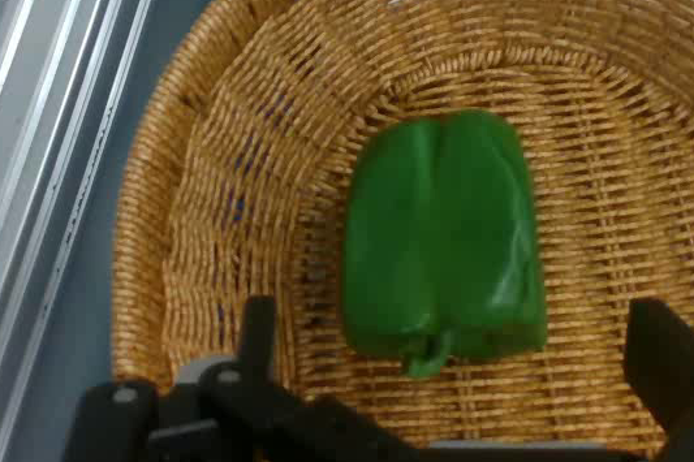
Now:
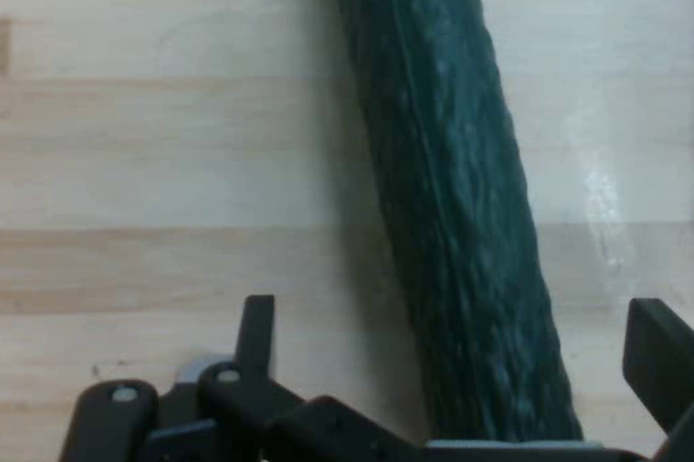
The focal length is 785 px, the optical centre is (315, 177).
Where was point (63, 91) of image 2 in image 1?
out of view
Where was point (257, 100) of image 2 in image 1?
out of view
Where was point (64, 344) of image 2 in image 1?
out of view
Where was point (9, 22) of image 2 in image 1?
out of view
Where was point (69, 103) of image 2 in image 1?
out of view
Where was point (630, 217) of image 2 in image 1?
out of view
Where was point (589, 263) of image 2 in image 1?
out of view
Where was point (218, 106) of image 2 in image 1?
out of view
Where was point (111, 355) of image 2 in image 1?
out of view
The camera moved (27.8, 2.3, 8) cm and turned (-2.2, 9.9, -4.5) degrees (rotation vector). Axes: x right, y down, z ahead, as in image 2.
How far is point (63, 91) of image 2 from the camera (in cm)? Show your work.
In image 1: out of view, so can't triangulate
Estimated depth ≈ 24.1 cm
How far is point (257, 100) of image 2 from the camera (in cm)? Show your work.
In image 1: out of view, so can't triangulate
Estimated depth ≈ 24.1 cm
